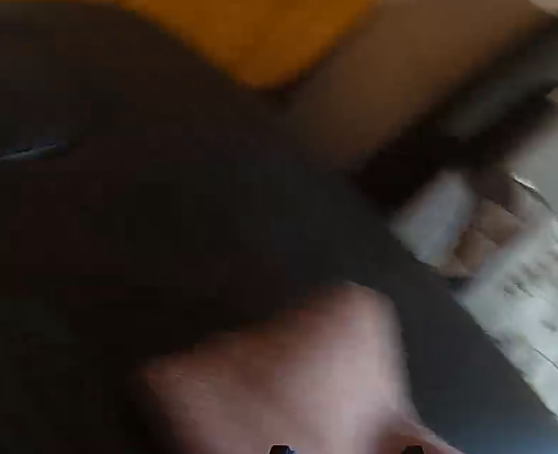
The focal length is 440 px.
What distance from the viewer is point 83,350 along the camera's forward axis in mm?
176

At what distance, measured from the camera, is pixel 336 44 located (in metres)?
1.220

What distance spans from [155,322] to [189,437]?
6.3cm

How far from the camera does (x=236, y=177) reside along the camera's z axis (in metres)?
0.312

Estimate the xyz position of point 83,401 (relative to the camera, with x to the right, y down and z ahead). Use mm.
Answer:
(-83, 66, 160)

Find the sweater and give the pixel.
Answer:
(312, 384)

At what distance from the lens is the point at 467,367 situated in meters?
0.297

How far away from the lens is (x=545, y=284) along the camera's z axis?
69.7 centimetres

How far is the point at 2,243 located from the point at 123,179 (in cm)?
9.0

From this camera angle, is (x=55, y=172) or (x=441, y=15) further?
(x=441, y=15)

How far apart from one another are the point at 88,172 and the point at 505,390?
0.343 meters

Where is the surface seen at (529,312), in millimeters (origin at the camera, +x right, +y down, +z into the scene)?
(451, 137, 699)

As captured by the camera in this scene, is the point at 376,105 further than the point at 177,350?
Yes

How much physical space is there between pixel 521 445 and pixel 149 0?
0.731m

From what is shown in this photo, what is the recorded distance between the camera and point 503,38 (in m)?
0.997

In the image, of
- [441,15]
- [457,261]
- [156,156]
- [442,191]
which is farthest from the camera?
[441,15]

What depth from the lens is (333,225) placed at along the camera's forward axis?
331 mm

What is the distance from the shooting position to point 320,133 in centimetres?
129.0
